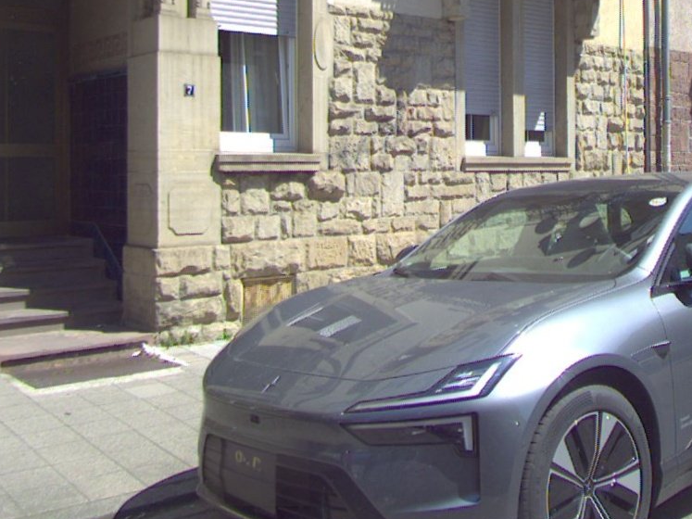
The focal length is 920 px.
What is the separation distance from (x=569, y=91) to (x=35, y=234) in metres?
6.33

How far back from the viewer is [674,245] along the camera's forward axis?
4099mm

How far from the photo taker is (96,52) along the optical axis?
28.9ft

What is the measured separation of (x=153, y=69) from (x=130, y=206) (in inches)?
47.6

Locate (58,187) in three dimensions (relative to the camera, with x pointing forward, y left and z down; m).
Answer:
(9.37, 2.86, -0.70)

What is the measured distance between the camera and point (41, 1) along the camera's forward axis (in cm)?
912

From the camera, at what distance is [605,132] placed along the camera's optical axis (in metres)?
11.5

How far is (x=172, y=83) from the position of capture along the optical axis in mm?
7818

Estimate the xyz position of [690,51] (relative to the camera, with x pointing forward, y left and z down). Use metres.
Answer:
(12.68, -4.94, -2.85)

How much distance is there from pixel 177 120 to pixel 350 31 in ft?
6.78

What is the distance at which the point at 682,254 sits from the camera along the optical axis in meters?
4.15

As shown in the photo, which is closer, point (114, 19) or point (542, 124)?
point (114, 19)

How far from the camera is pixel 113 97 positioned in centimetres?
851

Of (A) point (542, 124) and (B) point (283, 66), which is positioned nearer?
(B) point (283, 66)

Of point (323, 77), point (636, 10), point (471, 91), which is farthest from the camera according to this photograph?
point (636, 10)

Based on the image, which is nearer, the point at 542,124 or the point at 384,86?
the point at 384,86

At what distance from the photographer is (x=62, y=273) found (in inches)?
339

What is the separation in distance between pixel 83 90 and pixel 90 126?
37cm

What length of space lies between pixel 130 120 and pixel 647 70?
23.8ft

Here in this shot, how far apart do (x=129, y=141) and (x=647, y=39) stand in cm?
736

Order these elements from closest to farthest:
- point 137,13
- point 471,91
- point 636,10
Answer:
point 137,13
point 471,91
point 636,10

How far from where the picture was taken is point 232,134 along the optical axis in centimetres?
859

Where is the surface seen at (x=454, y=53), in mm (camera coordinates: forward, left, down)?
(9803, -1182, -2159)
